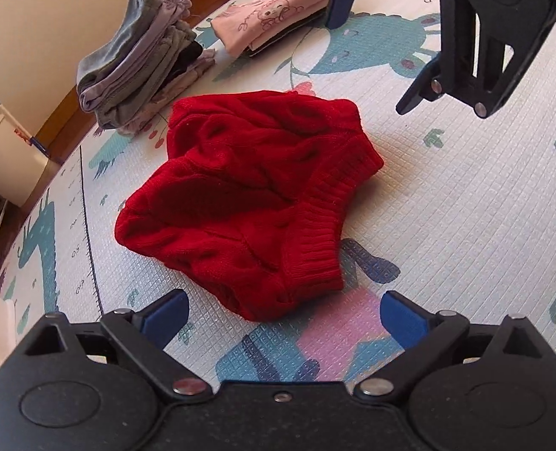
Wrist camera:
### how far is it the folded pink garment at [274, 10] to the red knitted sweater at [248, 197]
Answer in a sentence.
Between the folded pink garment at [274, 10] and the red knitted sweater at [248, 197], the distance is 375 mm.

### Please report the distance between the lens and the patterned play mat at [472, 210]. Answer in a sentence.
Looking through the camera, the patterned play mat at [472, 210] is about 226 mm away.

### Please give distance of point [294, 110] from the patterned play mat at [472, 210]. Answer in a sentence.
The segment joining point [294, 110] and the patterned play mat at [472, 210] has a length of 183 mm.

